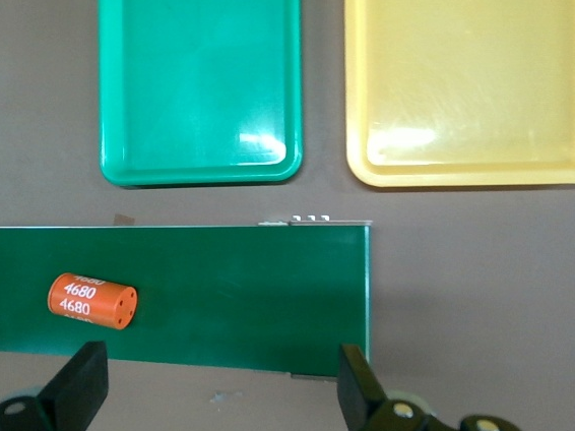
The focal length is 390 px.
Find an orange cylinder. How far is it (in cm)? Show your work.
Location: (98, 301)
Edge pixels: (50, 290), (134, 310)
Apparent size = sqrt((134 - 50)^2 + (310 - 290)^2) = 86 px
Actual size: about 9.4 cm
Distance = focal length * actual size / apparent size = 390 * 9.4 / 86 = 42.6 cm
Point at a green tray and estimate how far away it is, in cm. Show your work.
Location: (201, 77)
Edge pixels: (100, 76), (300, 73)
Apparent size = sqrt((300 - 100)^2 + (76 - 73)^2) = 200 px
Actual size: about 24.9 cm
Distance = focal length * actual size / apparent size = 390 * 24.9 / 200 = 48.6 cm
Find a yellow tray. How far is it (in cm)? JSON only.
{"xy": [460, 51], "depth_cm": 42.5}
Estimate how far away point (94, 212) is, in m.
0.52
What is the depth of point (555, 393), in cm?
40.9
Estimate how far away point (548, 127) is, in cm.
40.8
